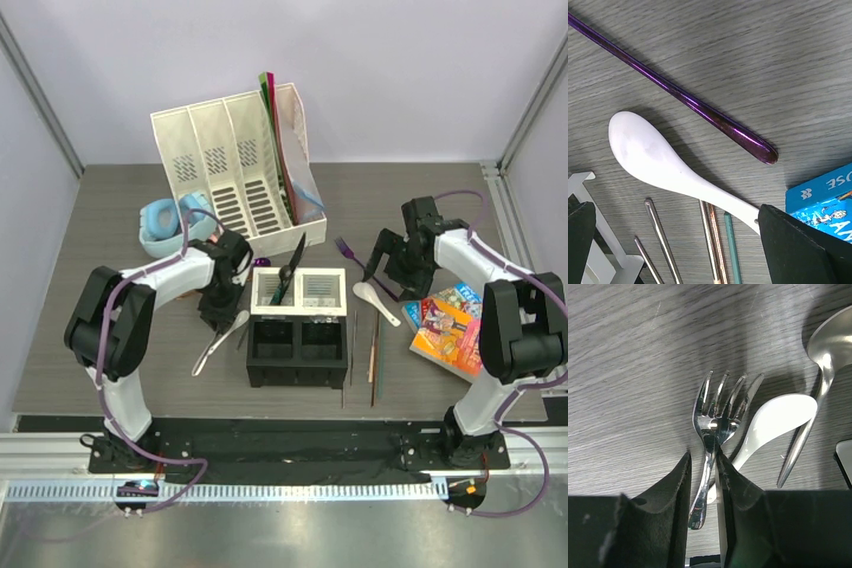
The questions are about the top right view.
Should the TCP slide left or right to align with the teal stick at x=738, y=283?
Right, judging by the image.
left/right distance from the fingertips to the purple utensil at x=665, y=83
From here, 0.6 centimeters to the left.
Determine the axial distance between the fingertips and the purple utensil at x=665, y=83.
5.6 centimeters along the approach axis.
